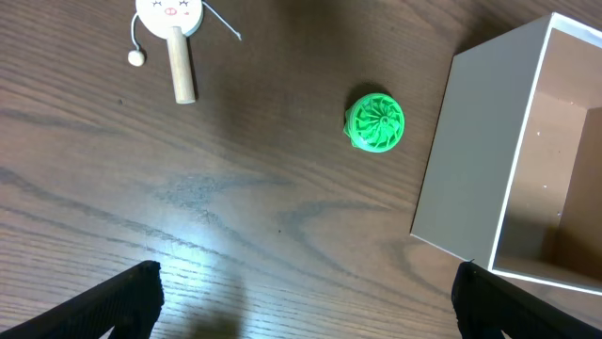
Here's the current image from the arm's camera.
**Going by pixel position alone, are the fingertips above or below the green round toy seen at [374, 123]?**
below

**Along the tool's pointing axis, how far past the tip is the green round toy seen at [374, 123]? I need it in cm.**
18.4

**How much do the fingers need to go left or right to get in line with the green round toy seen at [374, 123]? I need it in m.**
right 0.062

